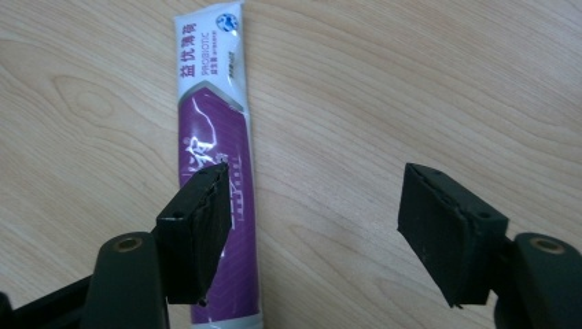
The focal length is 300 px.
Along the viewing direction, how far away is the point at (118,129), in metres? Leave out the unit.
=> 0.167
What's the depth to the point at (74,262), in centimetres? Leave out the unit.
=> 14.6
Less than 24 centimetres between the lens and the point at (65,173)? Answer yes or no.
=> yes
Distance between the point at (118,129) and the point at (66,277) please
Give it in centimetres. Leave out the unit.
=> 7.9
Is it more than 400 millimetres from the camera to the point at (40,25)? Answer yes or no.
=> no
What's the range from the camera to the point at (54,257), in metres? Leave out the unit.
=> 0.147
